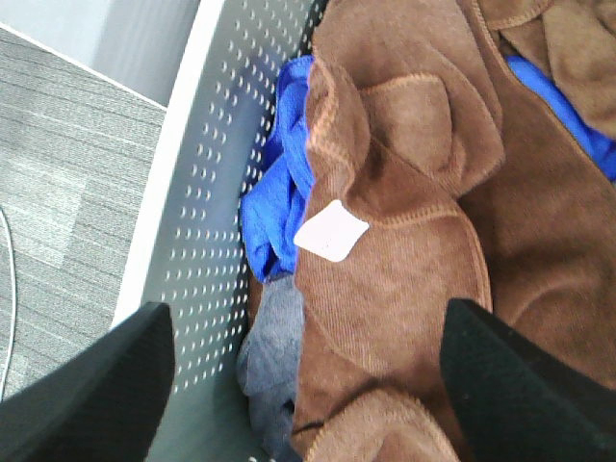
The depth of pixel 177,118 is 21.2 centimetres.
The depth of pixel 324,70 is 19.4 centimetres.
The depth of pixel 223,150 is 25.0 centimetres.
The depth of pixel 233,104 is 24.8 centimetres.
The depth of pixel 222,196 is 26.2 centimetres.
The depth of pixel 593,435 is 6.4 centimetres.
